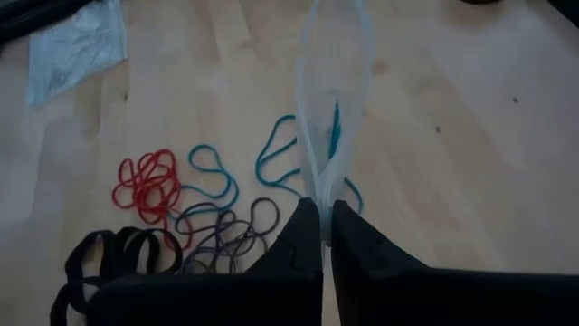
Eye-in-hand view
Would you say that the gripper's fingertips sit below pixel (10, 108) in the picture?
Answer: Yes
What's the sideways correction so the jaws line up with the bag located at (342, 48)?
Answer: Right: 45 mm
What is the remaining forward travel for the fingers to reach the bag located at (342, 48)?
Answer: 254 mm
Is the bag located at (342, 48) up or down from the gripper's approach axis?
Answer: Up
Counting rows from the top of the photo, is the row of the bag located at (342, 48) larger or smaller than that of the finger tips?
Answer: Smaller
